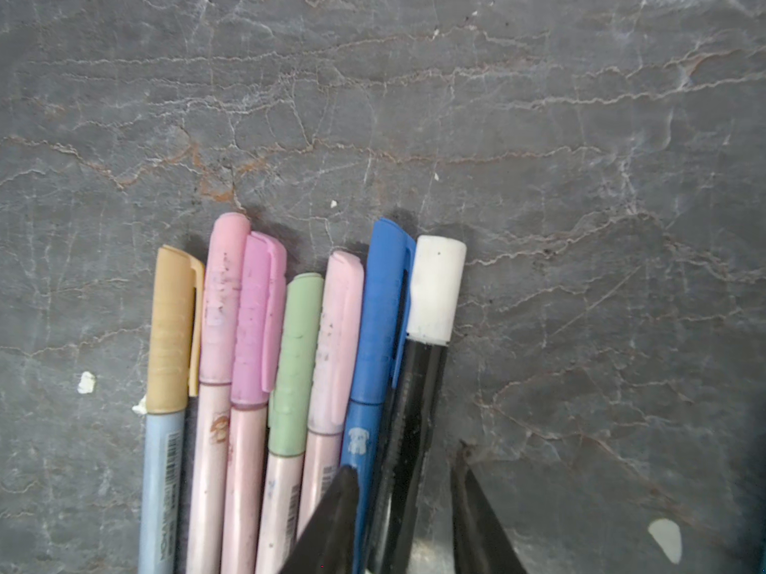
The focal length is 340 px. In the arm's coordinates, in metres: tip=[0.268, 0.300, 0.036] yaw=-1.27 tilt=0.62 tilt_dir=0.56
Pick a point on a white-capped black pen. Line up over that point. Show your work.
White-capped black pen: at (415, 391)
Where the gripper would land: (405, 472)
Error right in the picture ≈ 0.003 m
Error up in the picture ≈ 0.023 m
Picture right, in the arm's axes = (cos(yaw), sin(yaw)) = (cos(-1.27), sin(-1.27)) = (0.296, -0.955)
Picture up, in the arm's axes = (-sin(yaw), cos(yaw)) = (0.955, 0.296)
Move = error right · picture right + error up · picture up = 0.003 · (0.296, -0.955) + 0.023 · (0.955, 0.296) = (0.023, 0.004) m
Target = tip + move = (0.268, 0.300) + (0.023, 0.004) = (0.291, 0.304) m
Distance to move = √(0.023² + 0.004²) = 0.023 m
Lined up to begin with (within 0.02 m)? 0.023 ≥ 0.02, so no
